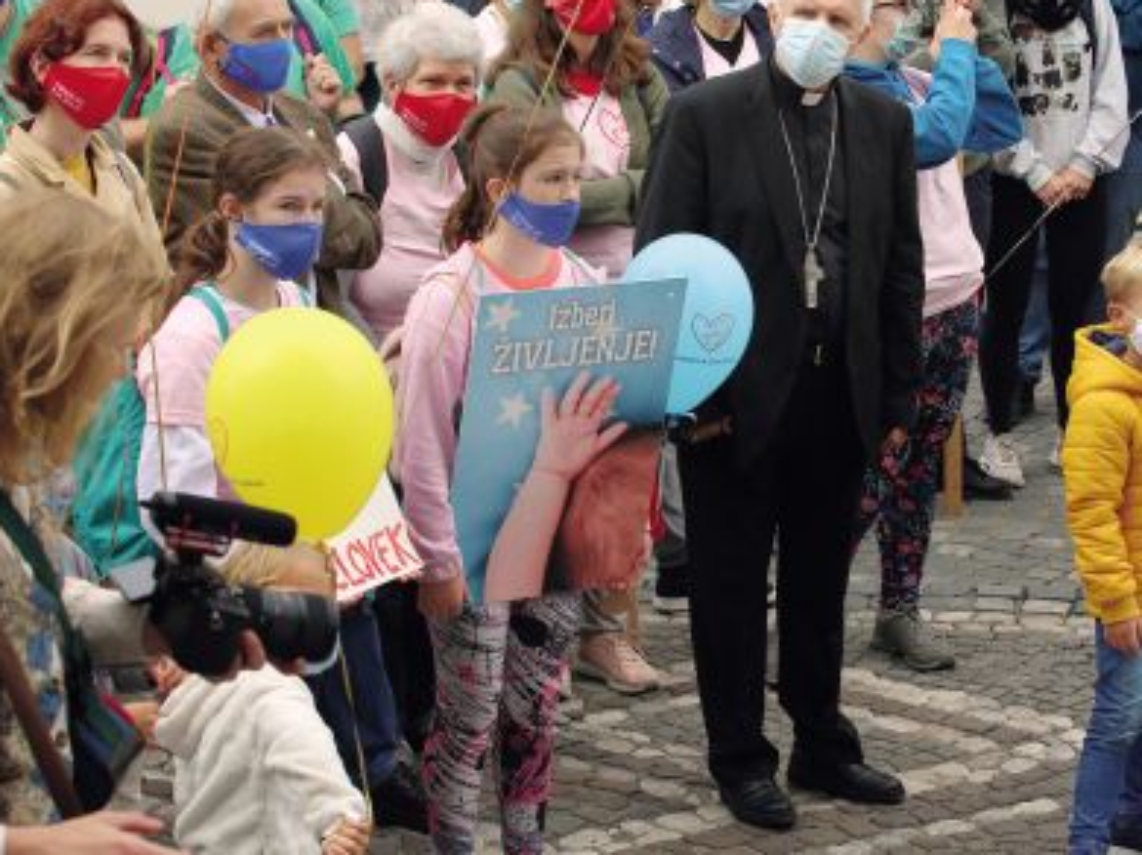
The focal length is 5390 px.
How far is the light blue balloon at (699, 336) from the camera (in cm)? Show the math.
Edge pixels: (658, 238), (709, 398)
True size: about 35.9 cm
Apparent size = sqrt((709 - 658)^2 + (398 - 238)^2) = 168 px
Distance = focal length * true size / apparent size = 5390 * 35.9 / 168 = 1151.8 cm
